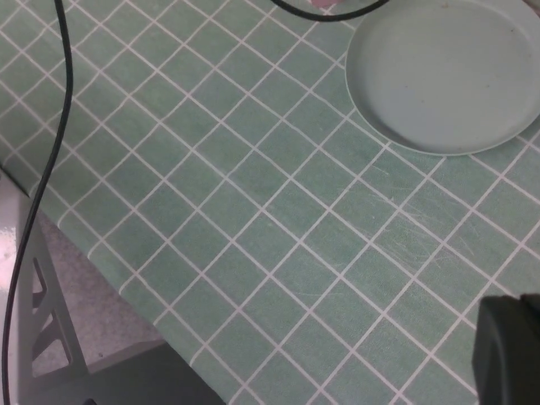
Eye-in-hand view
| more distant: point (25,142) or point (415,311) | Point (25,142). |
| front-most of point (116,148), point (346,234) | Point (346,234). |
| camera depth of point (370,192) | 18.5 inches. |
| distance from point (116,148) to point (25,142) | 4.4 inches. |
